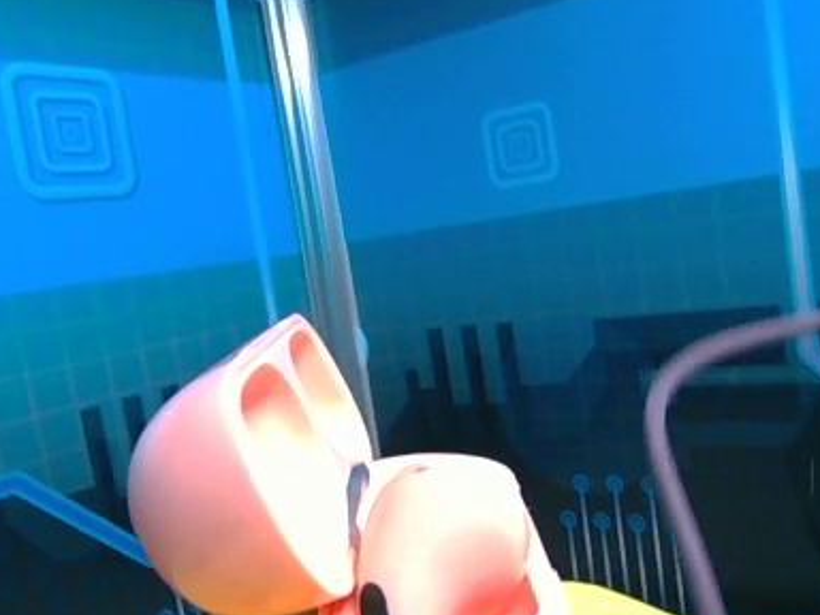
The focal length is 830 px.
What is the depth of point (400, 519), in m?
0.069
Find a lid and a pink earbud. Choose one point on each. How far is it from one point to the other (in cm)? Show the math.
Lid: at (240, 468), depth ≈ 5.9 cm
Pink earbud: at (445, 543), depth ≈ 6.8 cm
Difference in the image plane ≈ 1.7 cm
Depth difference = 6.8 - 5.9 = 0.9 cm
Total distance = sqrt(difference in the image plane^2 + depth difference^2) = sqrt(1.7^2 + 0.9^2) = 1.9 cm
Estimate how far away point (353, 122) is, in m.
0.920
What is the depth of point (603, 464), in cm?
82.7
